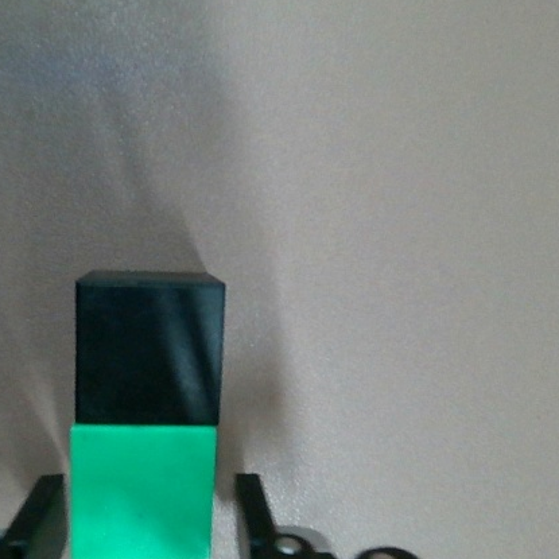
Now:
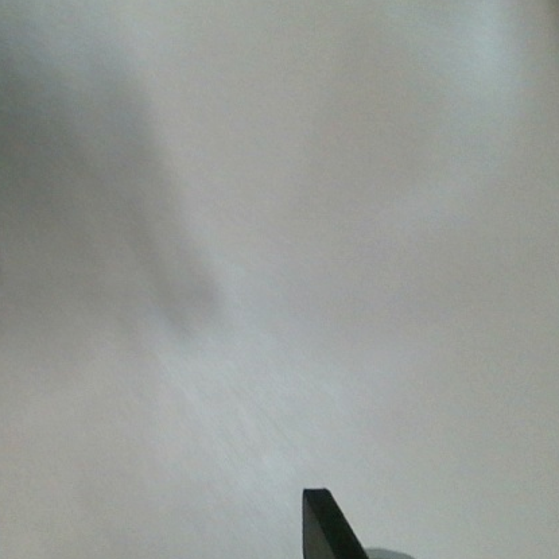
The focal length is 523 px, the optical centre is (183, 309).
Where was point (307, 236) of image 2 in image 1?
out of view
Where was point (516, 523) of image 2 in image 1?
out of view
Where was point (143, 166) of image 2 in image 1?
[467, 428]
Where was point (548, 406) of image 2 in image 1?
out of view
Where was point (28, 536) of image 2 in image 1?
out of view
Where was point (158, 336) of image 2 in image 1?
out of view
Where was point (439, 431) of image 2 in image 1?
out of view
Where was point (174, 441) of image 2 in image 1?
out of view
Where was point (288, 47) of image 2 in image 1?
out of view
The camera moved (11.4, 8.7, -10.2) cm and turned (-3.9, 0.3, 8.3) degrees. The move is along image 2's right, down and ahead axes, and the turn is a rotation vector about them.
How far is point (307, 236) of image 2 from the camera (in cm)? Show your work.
In image 1: out of view, so can't triangulate
Depth by eye ≈ 28.3 cm
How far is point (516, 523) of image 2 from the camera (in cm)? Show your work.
In image 1: out of view, so can't triangulate
Depth by eye ≈ 32.1 cm
